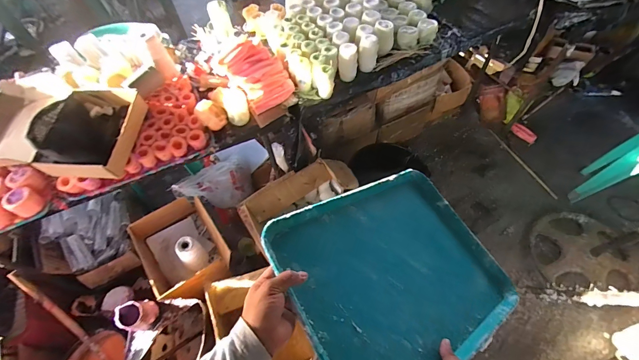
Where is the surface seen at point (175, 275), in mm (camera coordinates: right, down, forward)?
(-625, 412, 1320)

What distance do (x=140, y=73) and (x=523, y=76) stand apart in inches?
68.22

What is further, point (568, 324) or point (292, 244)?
point (568, 324)

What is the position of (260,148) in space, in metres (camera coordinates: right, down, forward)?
(-0.284, -0.150, 1.467)

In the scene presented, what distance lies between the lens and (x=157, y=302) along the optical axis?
1.03m

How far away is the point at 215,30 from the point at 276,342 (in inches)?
43.97

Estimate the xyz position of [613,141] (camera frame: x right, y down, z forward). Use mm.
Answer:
(1571, -207, 1625)

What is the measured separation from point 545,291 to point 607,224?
0.52 m

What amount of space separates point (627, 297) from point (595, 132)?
1.04m

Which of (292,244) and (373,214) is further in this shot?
(373,214)

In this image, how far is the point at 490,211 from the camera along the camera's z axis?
1.47 meters

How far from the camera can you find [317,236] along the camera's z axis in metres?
0.54

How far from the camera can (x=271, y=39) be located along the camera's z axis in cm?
113.5

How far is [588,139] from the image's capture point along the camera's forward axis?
5.300ft

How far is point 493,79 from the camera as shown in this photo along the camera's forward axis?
1.62m

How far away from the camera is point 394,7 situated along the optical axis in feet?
4.00

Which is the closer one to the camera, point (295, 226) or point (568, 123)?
point (295, 226)

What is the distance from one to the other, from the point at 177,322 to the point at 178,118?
0.80m

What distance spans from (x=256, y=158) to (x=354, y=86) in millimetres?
618

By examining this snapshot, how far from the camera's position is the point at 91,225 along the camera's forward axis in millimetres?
1228

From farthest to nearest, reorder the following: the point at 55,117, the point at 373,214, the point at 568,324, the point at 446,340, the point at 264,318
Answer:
the point at 568,324 → the point at 55,117 → the point at 373,214 → the point at 446,340 → the point at 264,318

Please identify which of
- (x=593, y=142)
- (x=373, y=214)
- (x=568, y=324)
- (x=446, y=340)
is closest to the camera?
(x=446, y=340)

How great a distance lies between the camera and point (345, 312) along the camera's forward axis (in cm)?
47.9
